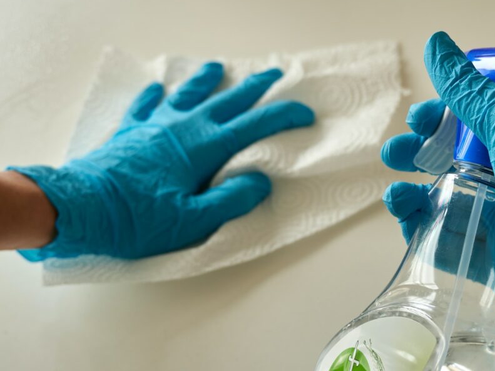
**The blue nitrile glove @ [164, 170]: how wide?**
9.4 cm

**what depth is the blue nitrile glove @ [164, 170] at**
58.5 cm

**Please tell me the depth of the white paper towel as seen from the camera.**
60.3 cm

